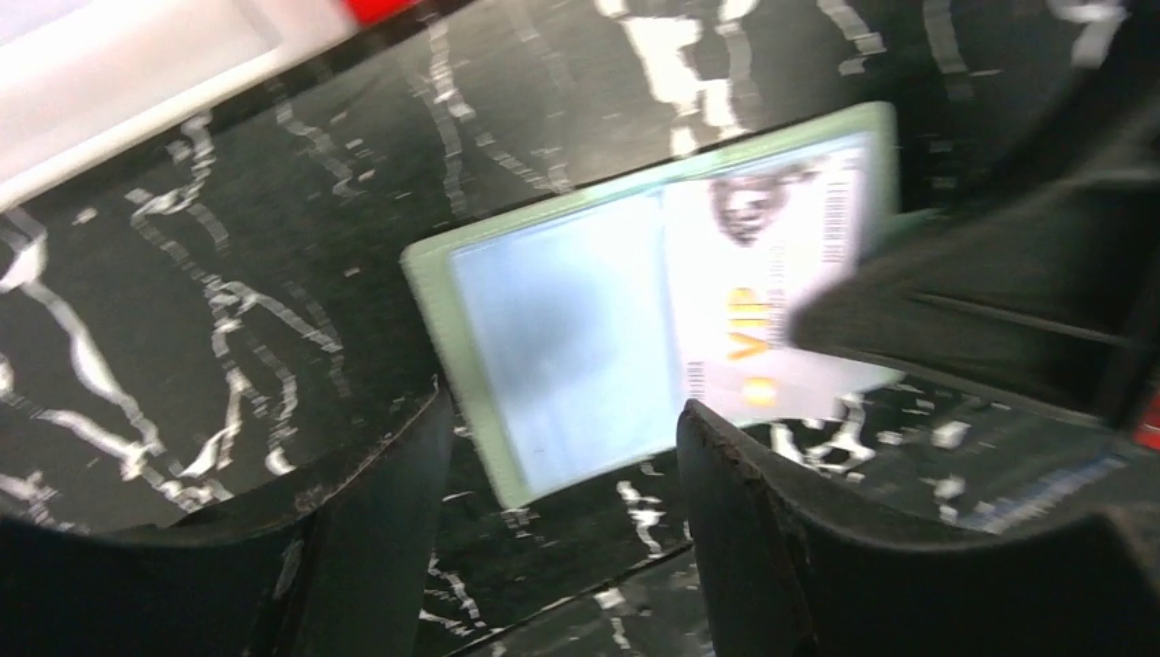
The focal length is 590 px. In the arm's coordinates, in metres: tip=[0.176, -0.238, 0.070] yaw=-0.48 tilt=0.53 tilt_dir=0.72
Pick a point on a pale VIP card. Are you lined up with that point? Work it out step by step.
Pale VIP card: pixel (762, 222)
Spot straight below the gripper: (530, 332)
Gap right in the picture ≈ 0.071 m
Gap up in the picture ≈ 0.036 m
Picture right, in the arm's axes = (cos(yaw), sin(yaw)) = (cos(-0.48), sin(-0.48)) = (0.887, -0.462)
Picture up, in the arm's axes = (-sin(yaw), cos(yaw)) = (0.462, 0.887)
Move = gap right * picture right + gap up * picture up = 0.071 * (0.887, -0.462) + 0.036 * (0.462, 0.887) = (0.080, -0.001) m
Goal = tip + move = (0.176, -0.238) + (0.080, -0.001) = (0.256, -0.239) m
Distance to move = sqrt(0.080^2 + (-0.001)^2) = 0.080 m
Lined up (within 0.02 m)? 0.080 >= 0.02, so no
